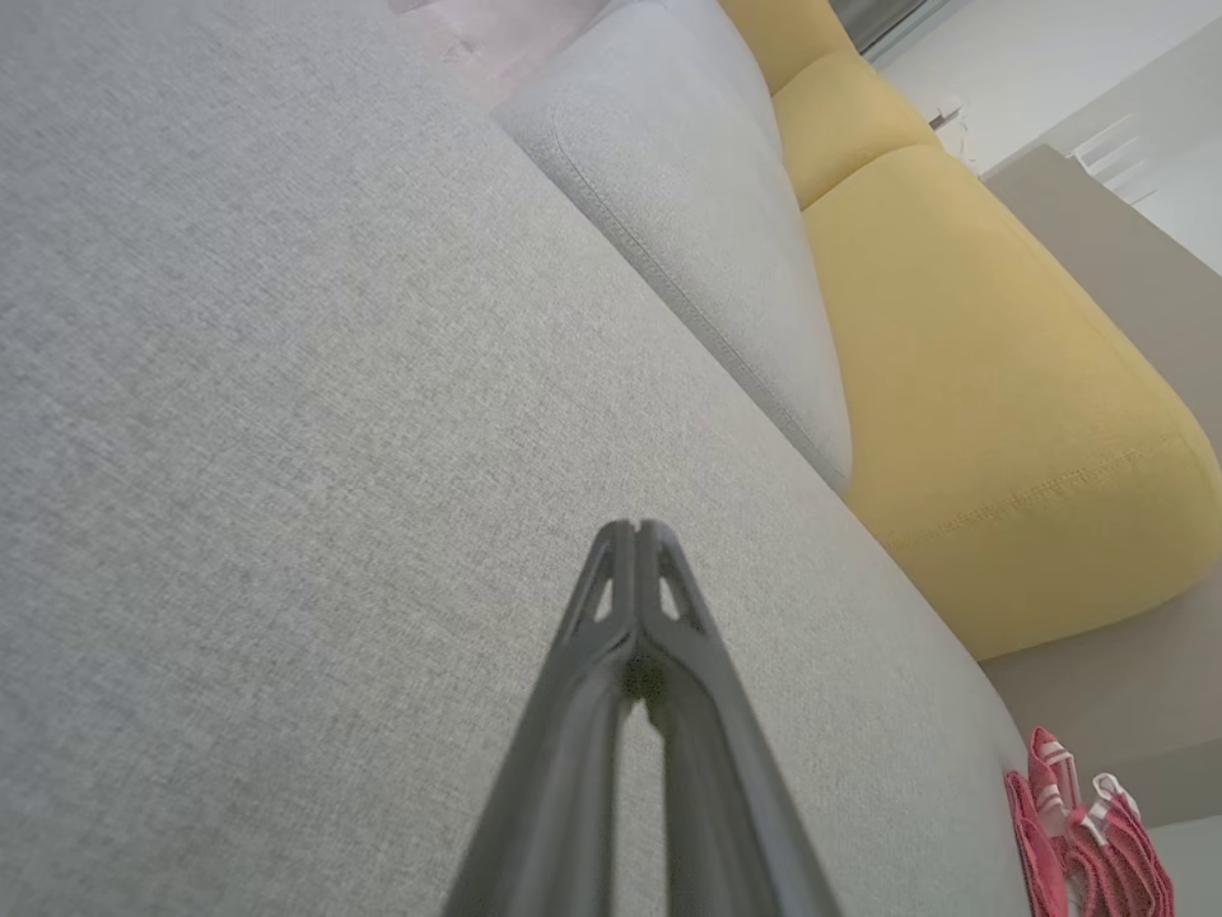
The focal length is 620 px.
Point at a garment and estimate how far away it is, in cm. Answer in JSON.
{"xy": [1071, 833], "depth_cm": 44.6}
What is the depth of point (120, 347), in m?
0.15
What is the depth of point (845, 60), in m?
2.15
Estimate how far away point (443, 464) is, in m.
0.20
